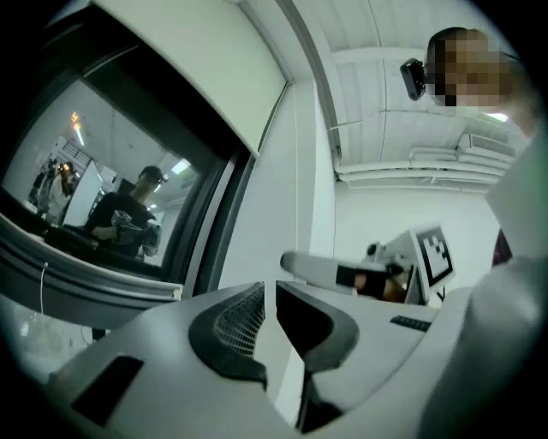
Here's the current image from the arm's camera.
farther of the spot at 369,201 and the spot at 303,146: the spot at 369,201
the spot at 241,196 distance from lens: 416 millimeters
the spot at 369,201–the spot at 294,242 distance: 1873 millimeters
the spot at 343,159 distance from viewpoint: 1556 millimeters
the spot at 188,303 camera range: 61 millimeters
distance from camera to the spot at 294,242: 273 millimeters
